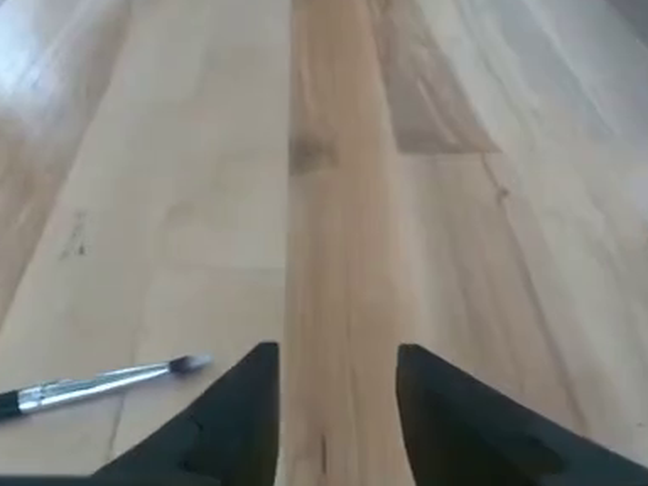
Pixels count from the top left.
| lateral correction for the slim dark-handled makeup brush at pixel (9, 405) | Left. |
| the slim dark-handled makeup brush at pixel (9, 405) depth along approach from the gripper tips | 0.029 m. |
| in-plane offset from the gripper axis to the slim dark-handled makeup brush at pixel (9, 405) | 0.086 m to the left / 0.031 m down. |
